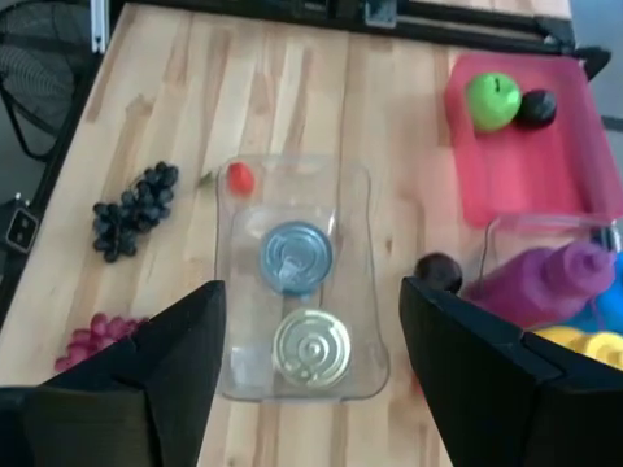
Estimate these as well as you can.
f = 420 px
My fingers vs the purple bottle at pixel (x=539, y=289): how far apart, left to right? Tell me briefly.

About 22.6 cm right.

How much must you move, and which ways, to put your fingers on the yellow bottle at pixel (x=602, y=345)? Tell me briefly.

That's 24.1 cm right, 14.4 cm down and 18.0 cm forward.

By how much should the gripper move forward to bring its tips level with the tin can at pixel (x=312, y=339)? Tell me briefly.

28.9 cm more.

Distance from the jaw tips to the purple bottle at pixel (x=539, y=289) along the approach axis? Tell me briefly.

Approx. 24.8 cm.

